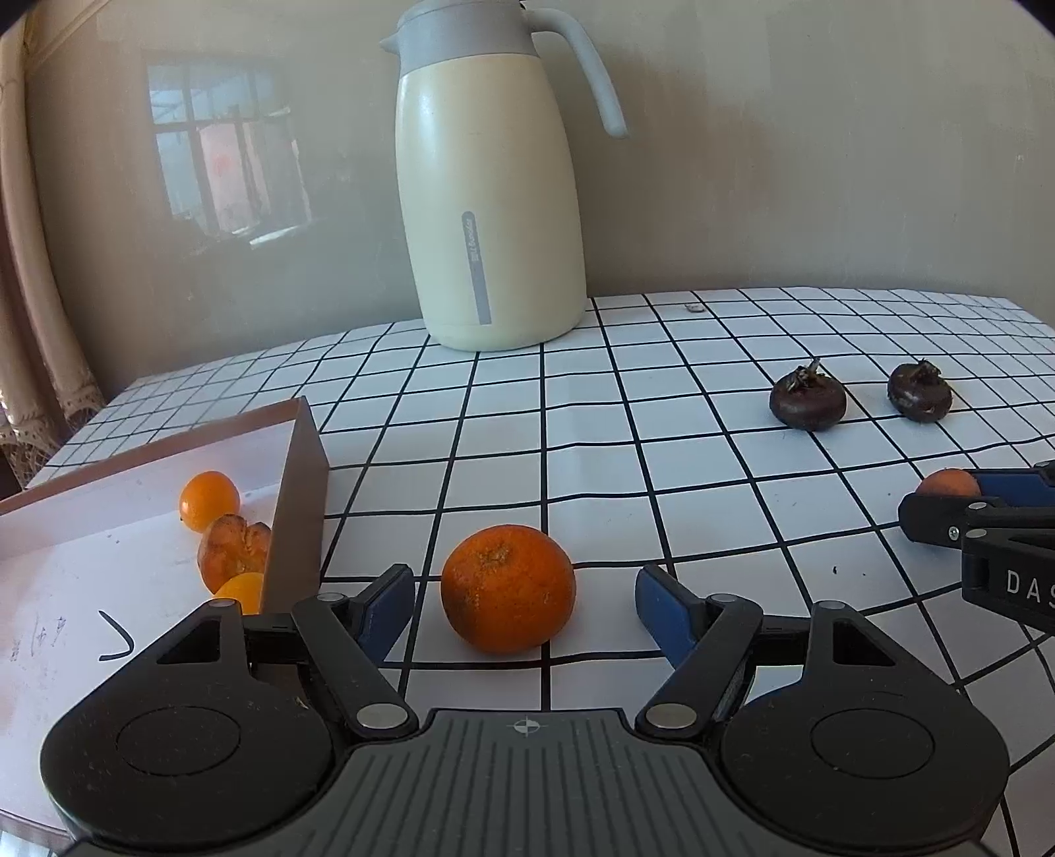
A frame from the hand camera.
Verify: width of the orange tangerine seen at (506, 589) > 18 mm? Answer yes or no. Yes.
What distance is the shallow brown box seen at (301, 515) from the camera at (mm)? The shallow brown box seen at (301, 515) sits about 187 mm away.
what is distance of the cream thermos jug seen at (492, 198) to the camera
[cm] Depth: 29.1 cm.
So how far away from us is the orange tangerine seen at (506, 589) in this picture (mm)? Maybe 139 mm.
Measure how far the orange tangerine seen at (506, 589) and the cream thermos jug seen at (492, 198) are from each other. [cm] Estimated: 25.6 cm.
